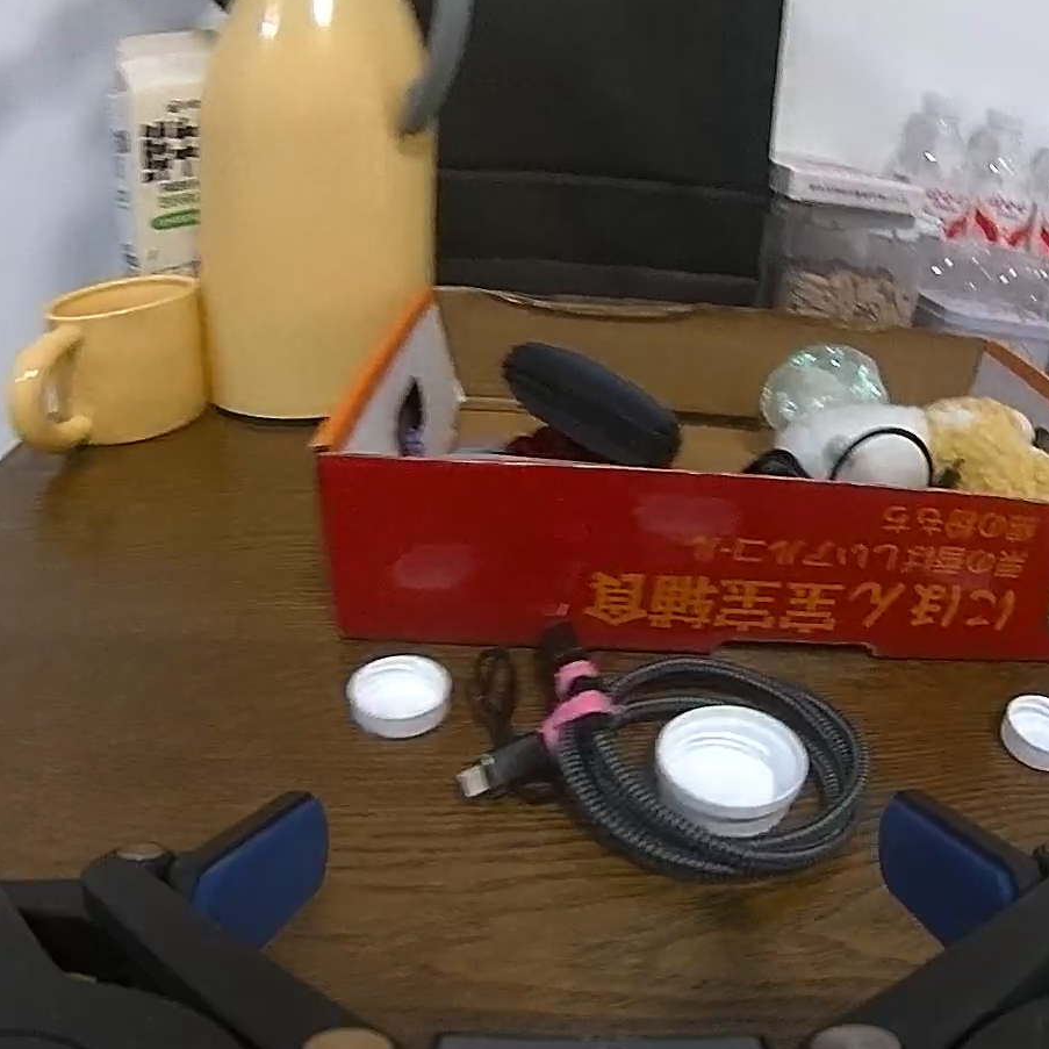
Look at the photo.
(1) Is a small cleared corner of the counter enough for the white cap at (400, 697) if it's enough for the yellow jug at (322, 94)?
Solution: yes
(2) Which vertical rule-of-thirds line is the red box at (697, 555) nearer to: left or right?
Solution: right
